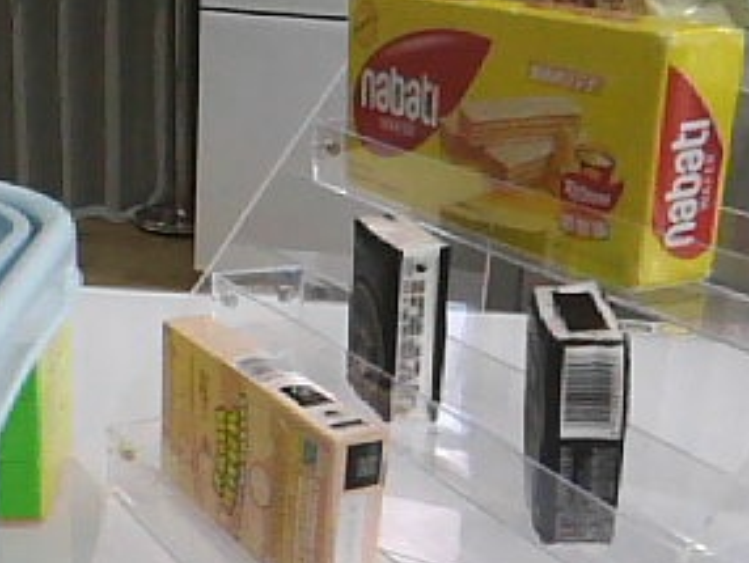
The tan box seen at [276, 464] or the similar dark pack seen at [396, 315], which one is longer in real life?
the tan box
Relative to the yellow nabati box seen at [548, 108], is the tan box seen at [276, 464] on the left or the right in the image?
left
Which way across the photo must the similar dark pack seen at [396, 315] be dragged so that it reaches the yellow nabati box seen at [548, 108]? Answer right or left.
right
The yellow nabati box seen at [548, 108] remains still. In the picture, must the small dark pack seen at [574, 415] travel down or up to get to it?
up
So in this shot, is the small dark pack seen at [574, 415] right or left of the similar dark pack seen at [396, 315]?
right
